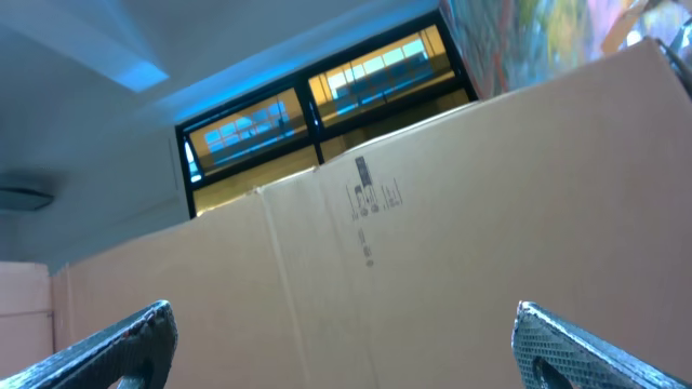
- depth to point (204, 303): 3 feet
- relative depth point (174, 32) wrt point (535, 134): 6 feet
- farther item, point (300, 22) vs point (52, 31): point (300, 22)
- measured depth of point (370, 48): 9 feet
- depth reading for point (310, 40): 9 feet
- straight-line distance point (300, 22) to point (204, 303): 8 feet
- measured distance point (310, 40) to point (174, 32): 3 feet
